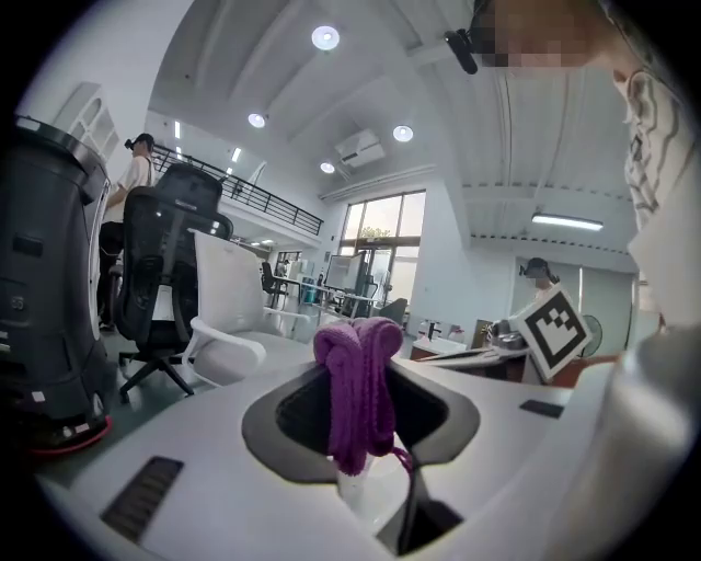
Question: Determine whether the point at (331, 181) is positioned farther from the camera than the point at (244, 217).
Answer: yes

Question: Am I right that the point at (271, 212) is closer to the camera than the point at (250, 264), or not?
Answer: no

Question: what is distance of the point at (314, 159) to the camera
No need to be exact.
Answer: 5.3 m

